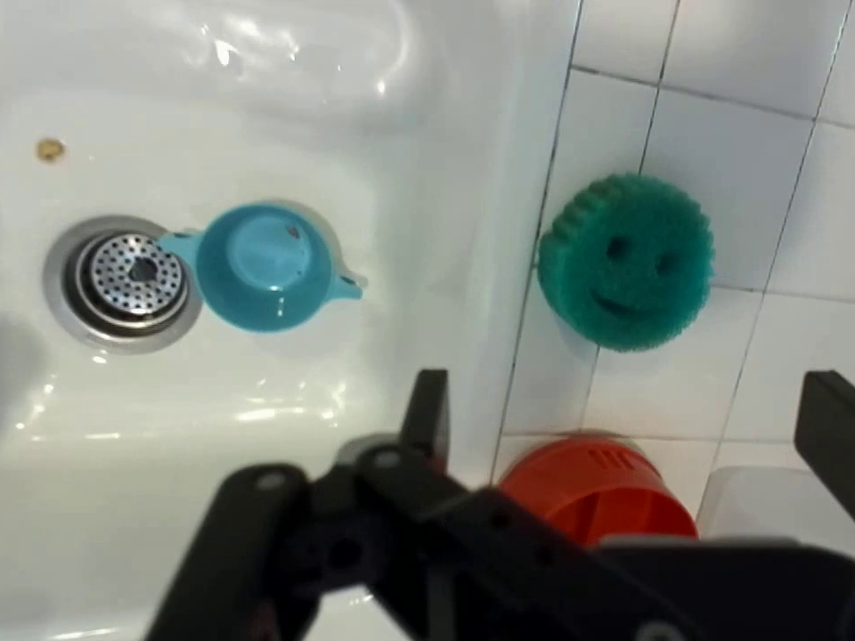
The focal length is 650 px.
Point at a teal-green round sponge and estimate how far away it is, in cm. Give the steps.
Pixel: (631, 263)
Opposite edges: (581, 334), (678, 188)
Apparent size = √((678 − 581)² + (334 − 188)²) = 175 px
True size ≈ 9.5 cm
Depth = focal length × true size ÷ apparent size = 650 × 9.5 ÷ 175 = 35.3 cm
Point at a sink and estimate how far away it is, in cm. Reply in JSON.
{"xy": [289, 409], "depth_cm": 57.8}
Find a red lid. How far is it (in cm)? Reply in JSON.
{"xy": [582, 481], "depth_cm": 37.2}
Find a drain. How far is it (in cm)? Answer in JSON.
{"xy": [134, 275], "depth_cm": 51.2}
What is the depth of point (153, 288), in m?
0.519
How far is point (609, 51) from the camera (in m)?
0.354
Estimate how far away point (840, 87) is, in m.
0.397
